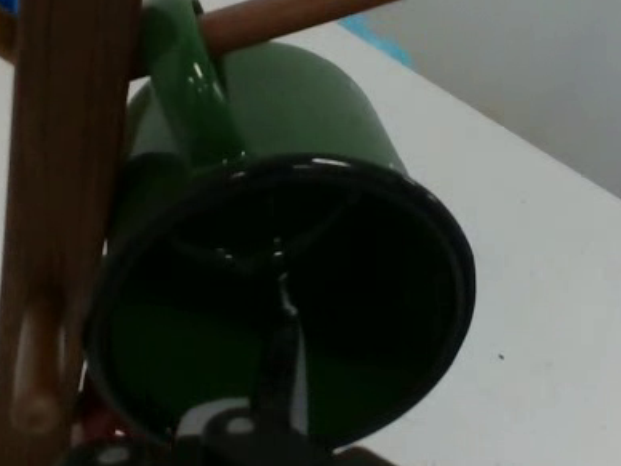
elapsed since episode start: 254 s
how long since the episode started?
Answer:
254 s
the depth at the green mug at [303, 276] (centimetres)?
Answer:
Roughly 25cm.
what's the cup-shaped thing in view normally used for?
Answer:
It's normally used for holding drinks such as coffee or tea.
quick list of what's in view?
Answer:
green mug, wooden rack, gripper parts, white surface
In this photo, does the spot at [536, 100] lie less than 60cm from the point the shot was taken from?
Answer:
no
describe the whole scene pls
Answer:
A green mug with a dark rim hangs by its handle on a wooden rack, with its open end facing the camera. Dark gripper parts show at the bottom edge, reaching toward the mug. Behind it is a plain white surface, with a grey area at the upper right.
